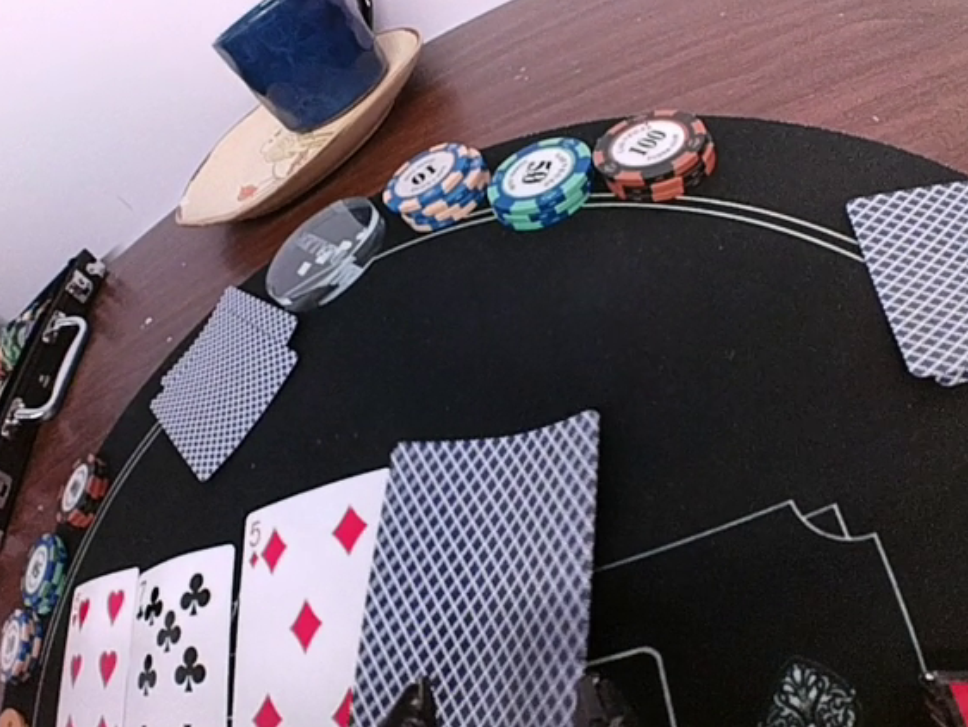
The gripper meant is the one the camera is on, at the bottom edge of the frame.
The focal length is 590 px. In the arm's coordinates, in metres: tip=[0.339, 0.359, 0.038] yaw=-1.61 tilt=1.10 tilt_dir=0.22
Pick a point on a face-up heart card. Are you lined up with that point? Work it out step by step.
Face-up heart card: pixel (102, 610)
Going straight down, the gripper lands at: (556, 714)
Error right in the image ≈ -0.197 m
Error up in the image ≈ 0.033 m
Image right, in the arm's axes = (cos(yaw), sin(yaw)) = (cos(-1.61), sin(-1.61)) = (-0.039, -0.999)
Image up, in the arm's axes = (-sin(yaw), cos(yaw)) = (0.999, -0.039)
Move = error right × image right + error up × image up = -0.197 × (-0.039, -0.999) + 0.033 × (0.999, -0.039) = (0.041, 0.196) m
Goal = tip + move = (0.339, 0.359) + (0.041, 0.196) = (0.380, 0.555) m
Length of the move = √(0.041² + 0.196²) = 0.200 m
Lined up (within 0.02 m)? 0.200 ≥ 0.02, so no
